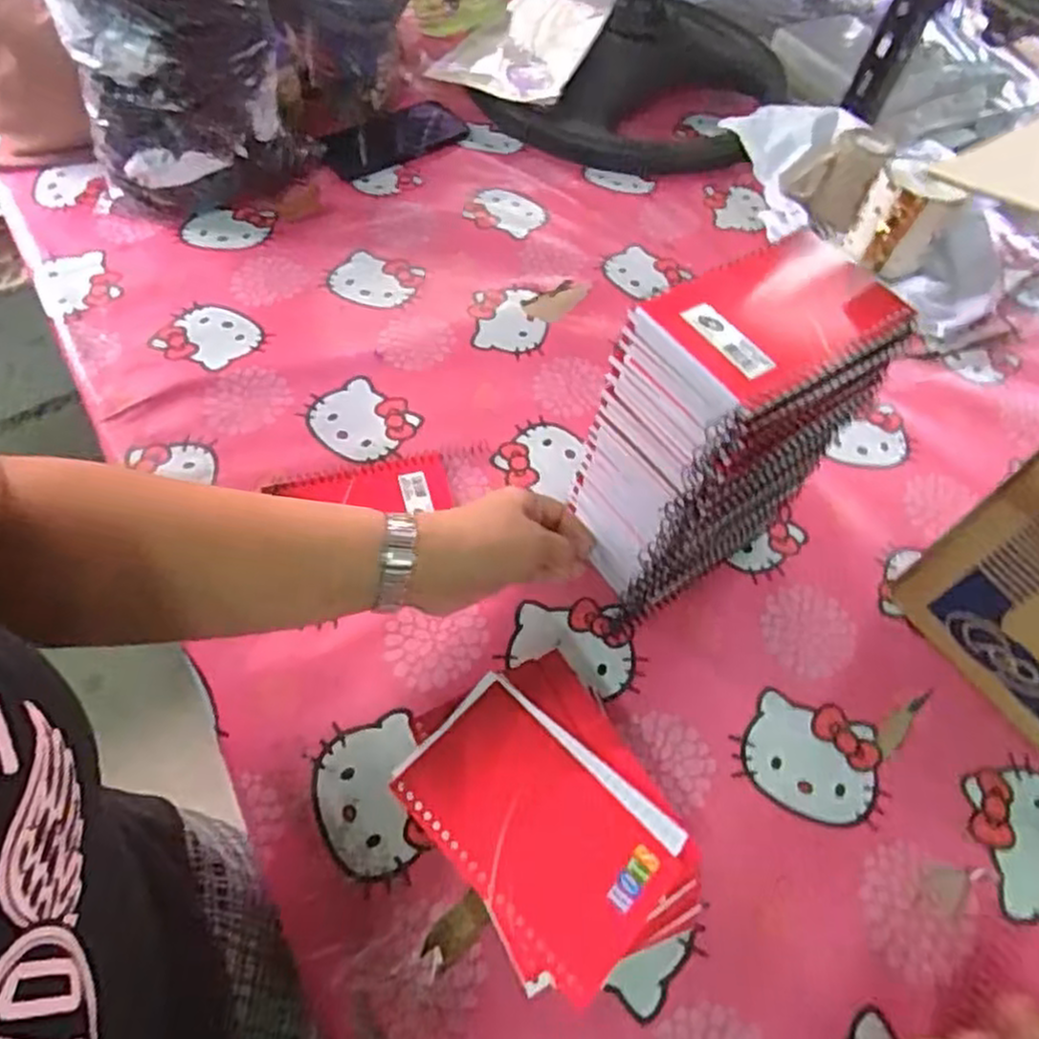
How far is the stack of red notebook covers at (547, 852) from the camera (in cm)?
40.9
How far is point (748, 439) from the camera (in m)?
0.427
